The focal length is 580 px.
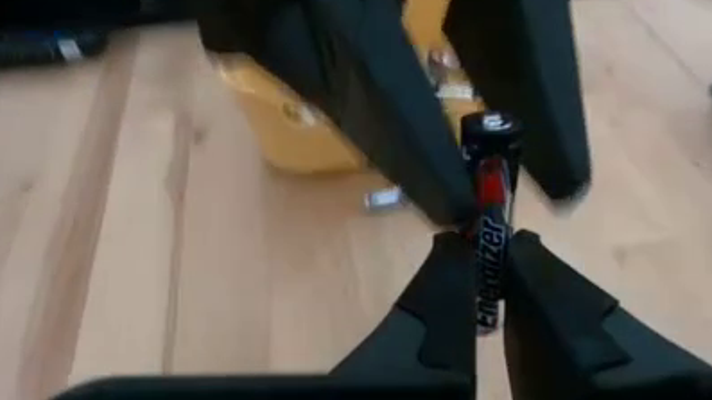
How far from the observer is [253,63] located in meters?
0.137

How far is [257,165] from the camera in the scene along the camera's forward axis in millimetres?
373

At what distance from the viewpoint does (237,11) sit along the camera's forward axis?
125 mm

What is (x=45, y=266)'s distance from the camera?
334 mm

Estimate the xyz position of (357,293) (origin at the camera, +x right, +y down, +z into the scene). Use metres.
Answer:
(0.002, 0.047, 0.306)

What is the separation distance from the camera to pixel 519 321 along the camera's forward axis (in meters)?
0.081

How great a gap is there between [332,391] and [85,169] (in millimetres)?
385

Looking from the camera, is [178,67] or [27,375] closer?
[27,375]

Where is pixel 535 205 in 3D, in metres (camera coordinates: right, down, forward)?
(0.106, 0.003, 0.333)

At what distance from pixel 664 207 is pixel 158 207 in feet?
0.974

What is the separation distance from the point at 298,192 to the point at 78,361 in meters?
0.138

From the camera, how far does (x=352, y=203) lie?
0.346 m

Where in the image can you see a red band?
(490, 185)

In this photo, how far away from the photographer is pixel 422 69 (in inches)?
3.81

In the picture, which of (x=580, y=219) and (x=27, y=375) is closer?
(x=27, y=375)

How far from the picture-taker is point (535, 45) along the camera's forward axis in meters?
0.103

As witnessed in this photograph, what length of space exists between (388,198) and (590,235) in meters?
0.118
